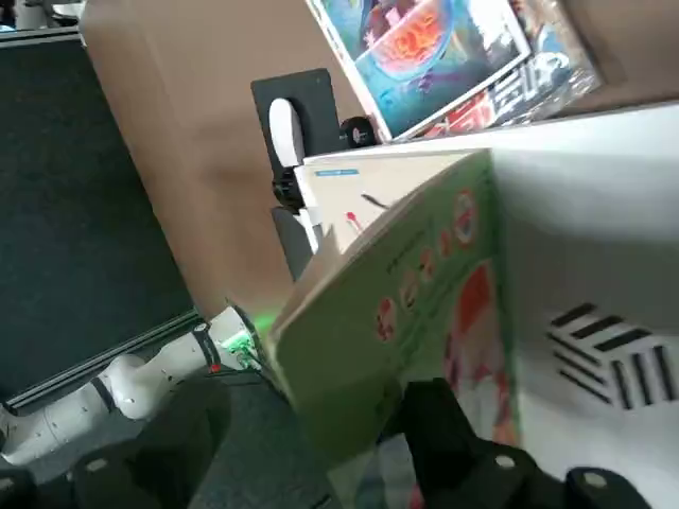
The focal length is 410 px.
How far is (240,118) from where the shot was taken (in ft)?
2.351

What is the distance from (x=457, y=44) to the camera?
32.2 centimetres

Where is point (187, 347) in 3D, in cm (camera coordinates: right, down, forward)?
(-44.8, 25.5, 117.7)

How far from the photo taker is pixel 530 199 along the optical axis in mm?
216

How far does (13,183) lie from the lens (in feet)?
4.705

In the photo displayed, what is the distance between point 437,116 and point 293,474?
3.186 ft

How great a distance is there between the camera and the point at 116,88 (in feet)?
4.478

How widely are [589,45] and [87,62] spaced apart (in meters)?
1.742

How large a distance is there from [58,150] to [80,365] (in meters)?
0.842

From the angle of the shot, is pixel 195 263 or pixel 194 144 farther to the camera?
pixel 195 263

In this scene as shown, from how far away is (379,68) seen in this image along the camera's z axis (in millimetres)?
369

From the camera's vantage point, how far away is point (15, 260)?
4.826 ft

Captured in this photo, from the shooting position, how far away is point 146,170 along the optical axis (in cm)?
149.4

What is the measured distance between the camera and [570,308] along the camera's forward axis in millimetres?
225

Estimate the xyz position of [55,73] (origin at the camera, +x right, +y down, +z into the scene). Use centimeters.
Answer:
(-102.2, -65.9, 144.7)

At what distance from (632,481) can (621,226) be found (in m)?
0.163

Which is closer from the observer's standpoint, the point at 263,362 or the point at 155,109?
the point at 155,109

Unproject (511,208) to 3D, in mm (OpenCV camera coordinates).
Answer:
(94, -28, 227)

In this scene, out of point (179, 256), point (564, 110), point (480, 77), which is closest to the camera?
point (564, 110)

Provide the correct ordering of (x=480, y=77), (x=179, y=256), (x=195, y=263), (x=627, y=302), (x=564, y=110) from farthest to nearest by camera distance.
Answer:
(x=179, y=256)
(x=195, y=263)
(x=480, y=77)
(x=564, y=110)
(x=627, y=302)

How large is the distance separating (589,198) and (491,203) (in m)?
0.051

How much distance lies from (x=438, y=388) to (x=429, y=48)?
301 millimetres

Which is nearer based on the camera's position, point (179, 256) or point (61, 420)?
point (61, 420)
